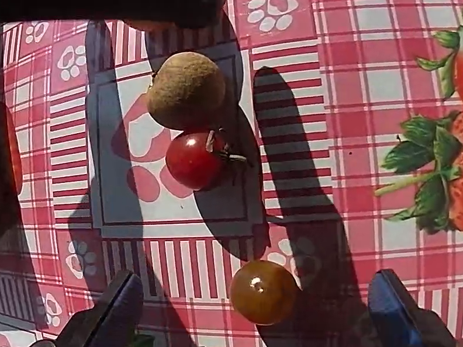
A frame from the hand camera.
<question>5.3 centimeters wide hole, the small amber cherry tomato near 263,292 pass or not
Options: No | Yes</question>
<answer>Yes</answer>
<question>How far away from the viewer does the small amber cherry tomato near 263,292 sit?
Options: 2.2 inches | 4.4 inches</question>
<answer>4.4 inches</answer>
